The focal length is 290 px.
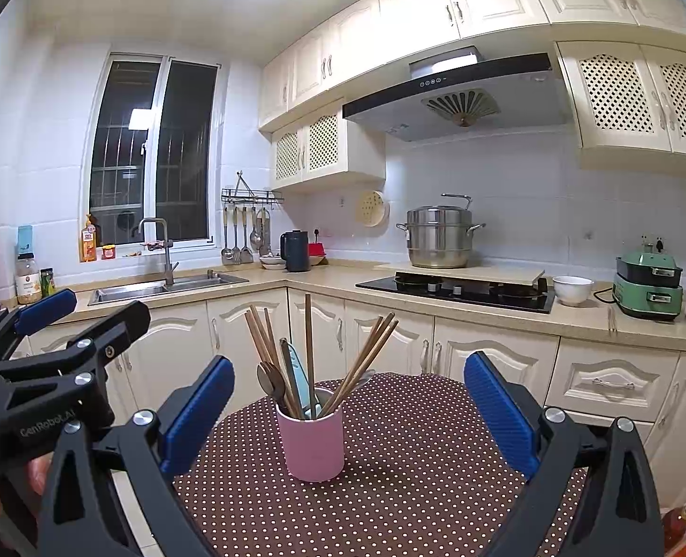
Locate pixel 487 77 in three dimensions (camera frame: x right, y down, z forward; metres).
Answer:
(0.463, -0.647, 0.686)

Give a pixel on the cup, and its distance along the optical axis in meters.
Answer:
(313, 447), 0.302 meters

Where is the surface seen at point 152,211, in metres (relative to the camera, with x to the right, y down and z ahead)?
(-1.163, -0.402, 1.464)

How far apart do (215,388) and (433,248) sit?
42.62 inches

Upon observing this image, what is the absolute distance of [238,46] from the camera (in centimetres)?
146.6

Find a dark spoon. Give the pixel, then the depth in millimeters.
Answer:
(272, 379), 334 millimeters

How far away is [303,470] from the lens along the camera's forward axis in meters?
0.31

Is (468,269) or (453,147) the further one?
(453,147)

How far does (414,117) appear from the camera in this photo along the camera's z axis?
1172 mm

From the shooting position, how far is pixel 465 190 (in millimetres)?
1308

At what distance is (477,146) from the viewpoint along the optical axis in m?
1.22

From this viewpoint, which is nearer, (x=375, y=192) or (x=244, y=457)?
(x=244, y=457)

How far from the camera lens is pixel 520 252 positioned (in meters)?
1.15

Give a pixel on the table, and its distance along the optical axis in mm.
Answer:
(395, 501), 270 mm

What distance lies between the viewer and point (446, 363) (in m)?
0.87

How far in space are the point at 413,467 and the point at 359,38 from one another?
1.64m

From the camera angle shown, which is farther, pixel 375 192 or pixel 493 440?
pixel 375 192

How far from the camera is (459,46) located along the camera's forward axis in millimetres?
805

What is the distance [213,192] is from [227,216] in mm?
193

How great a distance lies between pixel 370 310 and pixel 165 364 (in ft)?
2.91
